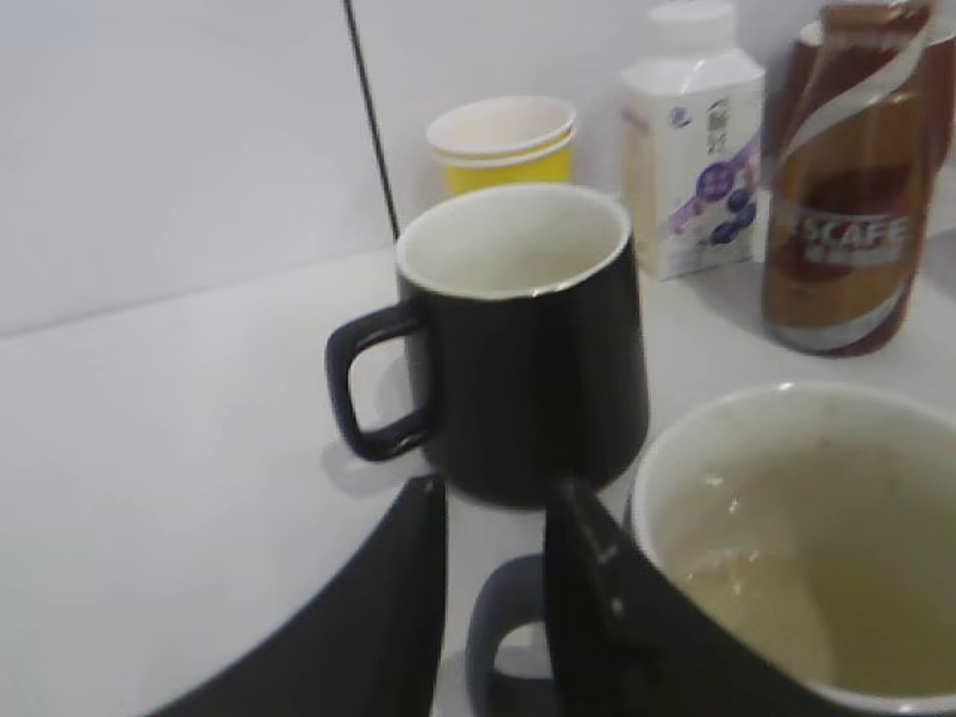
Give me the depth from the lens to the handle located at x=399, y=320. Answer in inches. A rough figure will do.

Approximately 9 inches.

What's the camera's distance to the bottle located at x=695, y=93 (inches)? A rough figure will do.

Somewhere near 13 inches.

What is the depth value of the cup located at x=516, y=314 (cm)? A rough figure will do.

That's 22 centimetres.

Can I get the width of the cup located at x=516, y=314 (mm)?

Around 104 millimetres, I'd say.

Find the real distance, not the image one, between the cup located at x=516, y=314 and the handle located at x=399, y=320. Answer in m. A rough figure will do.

My estimate is 0.04 metres.

